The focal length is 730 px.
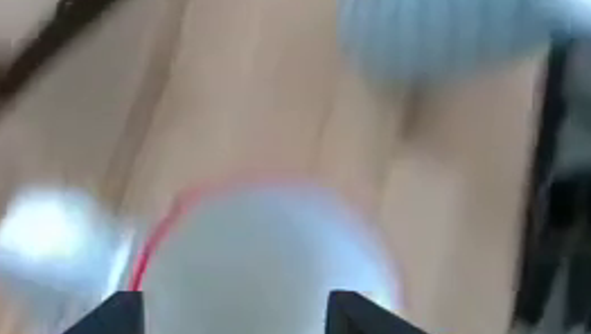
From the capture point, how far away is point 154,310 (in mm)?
168

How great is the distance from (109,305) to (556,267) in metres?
0.338

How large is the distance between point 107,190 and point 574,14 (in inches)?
7.46

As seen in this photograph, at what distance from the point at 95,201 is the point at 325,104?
12.8 centimetres

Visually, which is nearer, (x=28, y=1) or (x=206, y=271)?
(x=206, y=271)

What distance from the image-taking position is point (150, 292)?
0.167m

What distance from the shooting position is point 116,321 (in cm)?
9.0

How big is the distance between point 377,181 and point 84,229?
0.213 metres

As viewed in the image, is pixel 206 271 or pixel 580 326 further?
pixel 580 326

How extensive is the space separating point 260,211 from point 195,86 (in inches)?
5.26

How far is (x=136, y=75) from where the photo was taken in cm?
29.6

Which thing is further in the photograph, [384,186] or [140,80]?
[384,186]

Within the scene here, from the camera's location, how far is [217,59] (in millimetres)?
323

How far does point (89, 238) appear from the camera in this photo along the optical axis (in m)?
0.169

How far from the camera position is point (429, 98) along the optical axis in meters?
0.398

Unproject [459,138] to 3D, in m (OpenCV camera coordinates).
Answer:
(0.084, -0.014, 0.404)

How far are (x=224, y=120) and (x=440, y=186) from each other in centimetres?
12.9

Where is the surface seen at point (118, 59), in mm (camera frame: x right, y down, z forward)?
(-73, -44, 293)

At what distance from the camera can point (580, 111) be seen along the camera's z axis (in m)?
0.485

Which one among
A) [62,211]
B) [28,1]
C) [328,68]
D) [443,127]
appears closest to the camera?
[62,211]

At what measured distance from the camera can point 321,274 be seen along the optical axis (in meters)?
0.203

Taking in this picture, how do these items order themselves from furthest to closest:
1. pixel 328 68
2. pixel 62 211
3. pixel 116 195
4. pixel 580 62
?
1. pixel 580 62
2. pixel 328 68
3. pixel 116 195
4. pixel 62 211

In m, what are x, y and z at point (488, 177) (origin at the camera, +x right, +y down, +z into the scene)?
(0.101, 0.006, 0.412)
